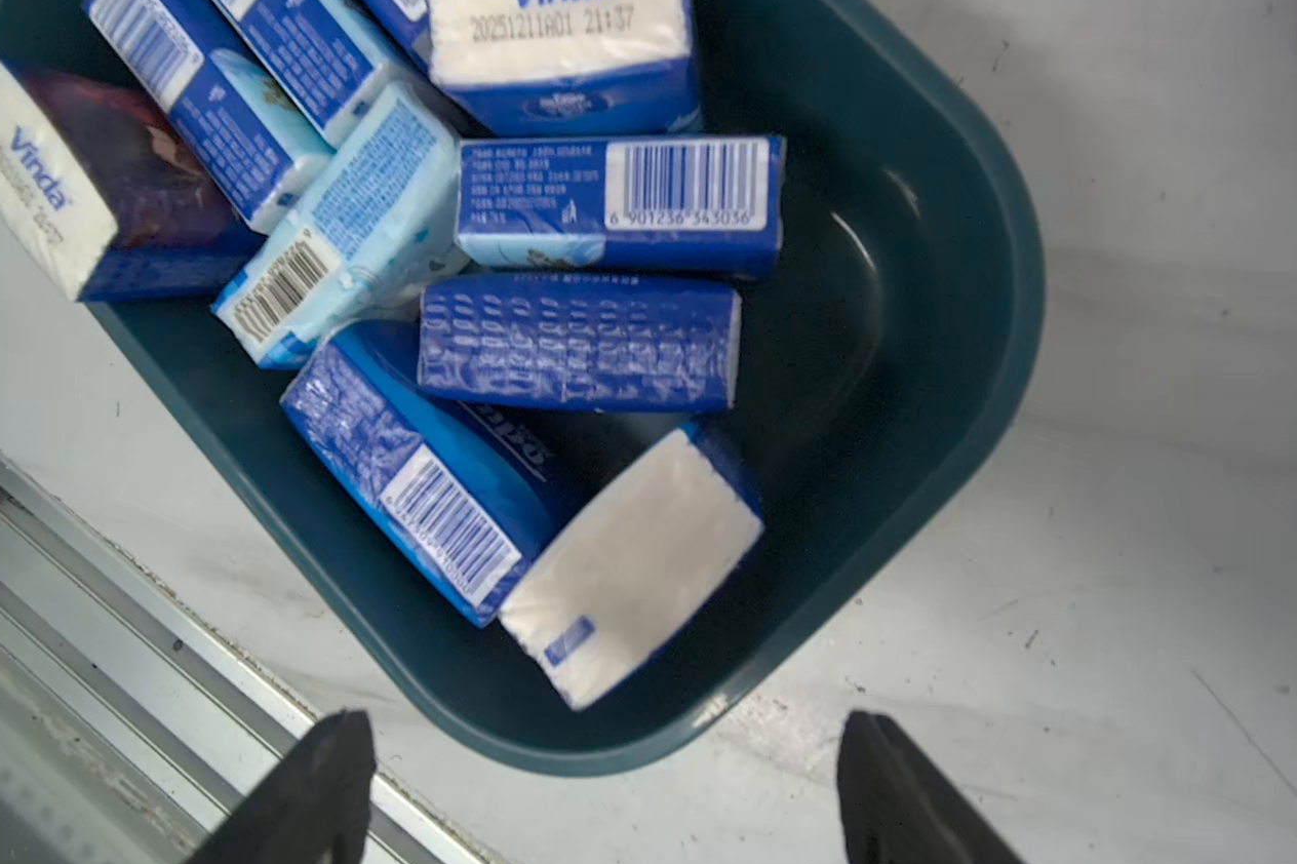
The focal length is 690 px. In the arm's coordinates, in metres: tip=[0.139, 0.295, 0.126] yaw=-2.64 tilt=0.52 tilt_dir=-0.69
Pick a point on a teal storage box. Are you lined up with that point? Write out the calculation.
Teal storage box: pixel (895, 314)
Spot straight below the gripper: (654, 643)
Error right in the picture ≈ 0.057 m
Error up in the picture ≈ 0.065 m
Picture right, in the arm's axes = (cos(yaw), sin(yaw)) = (cos(-2.64), sin(-2.64)) = (-0.877, -0.481)
Picture up, in the arm's axes = (-sin(yaw), cos(yaw)) = (0.481, -0.877)
Move = error right × picture right + error up × picture up = 0.057 × (-0.877, -0.481) + 0.065 × (0.481, -0.877) = (-0.019, -0.084) m
Goal = tip + move = (0.139, 0.295) + (-0.019, -0.084) = (0.120, 0.211) m
Distance to move = √((-0.019)² + (-0.084)²) = 0.086 m
Lined up (within 0.02 m)? 0.086 ≥ 0.02, so no
